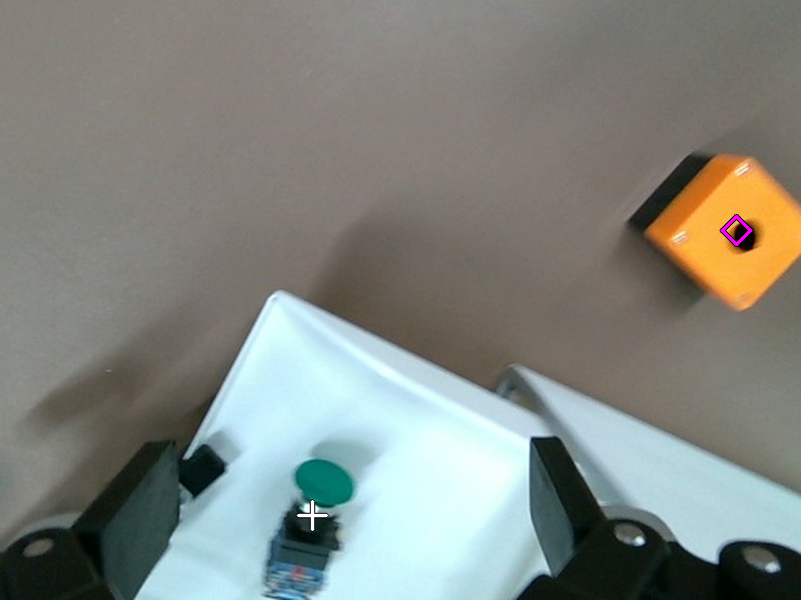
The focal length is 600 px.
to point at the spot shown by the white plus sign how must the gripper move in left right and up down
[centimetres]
3.5 cm to the left, 13.0 cm down.
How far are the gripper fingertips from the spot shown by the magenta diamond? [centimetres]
34.0 cm.
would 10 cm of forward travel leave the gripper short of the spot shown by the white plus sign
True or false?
True.
